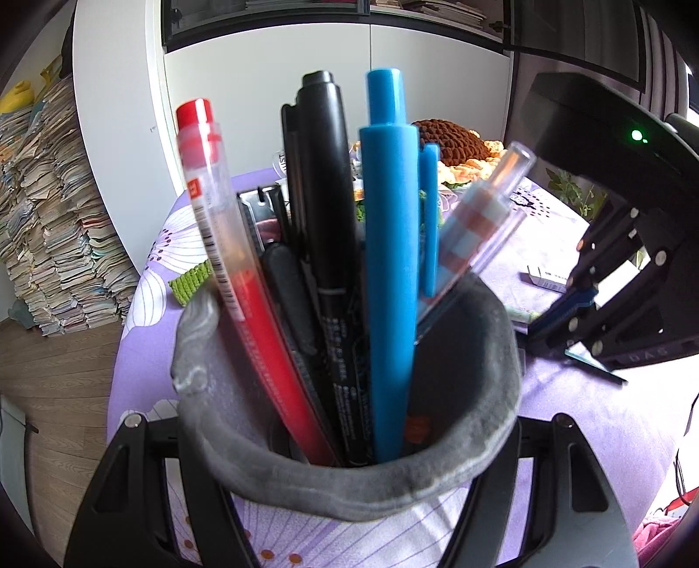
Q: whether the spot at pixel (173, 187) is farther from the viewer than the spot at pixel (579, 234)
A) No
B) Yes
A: B) Yes
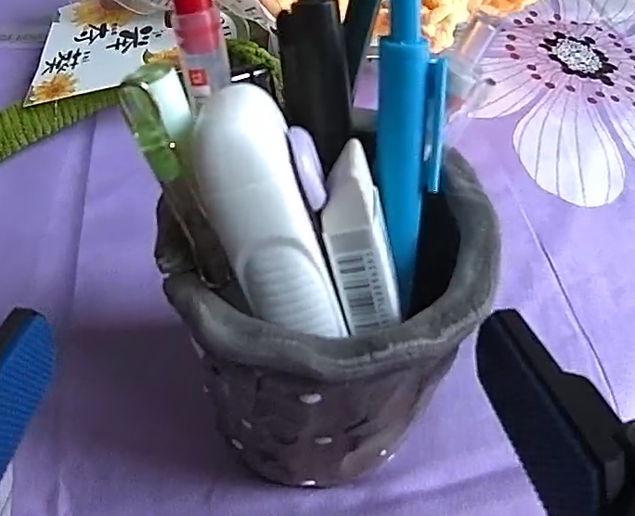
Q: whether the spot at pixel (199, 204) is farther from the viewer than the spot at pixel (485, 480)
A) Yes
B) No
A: B) No
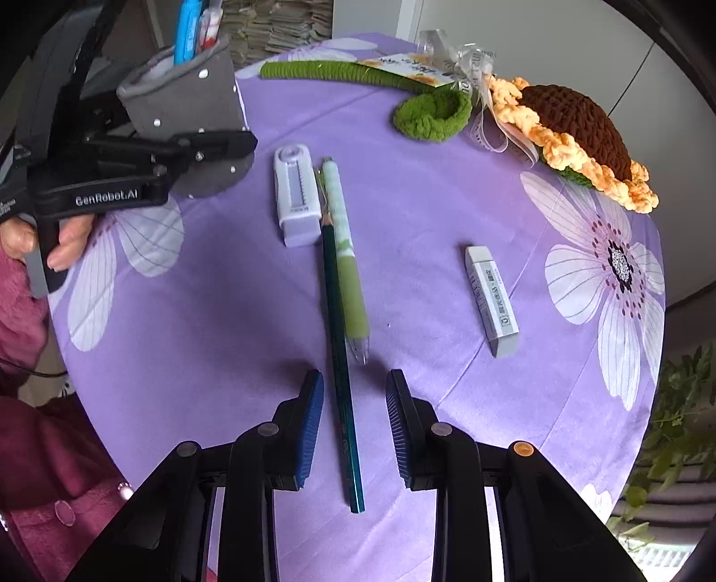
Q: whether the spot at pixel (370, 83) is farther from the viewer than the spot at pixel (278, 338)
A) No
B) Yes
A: B) Yes
